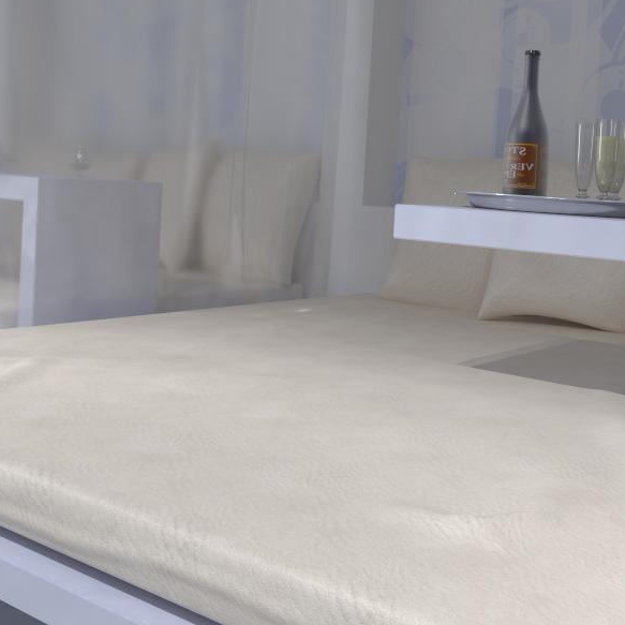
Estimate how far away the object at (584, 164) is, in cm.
185.9
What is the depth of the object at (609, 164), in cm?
176.6
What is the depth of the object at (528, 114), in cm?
190.5
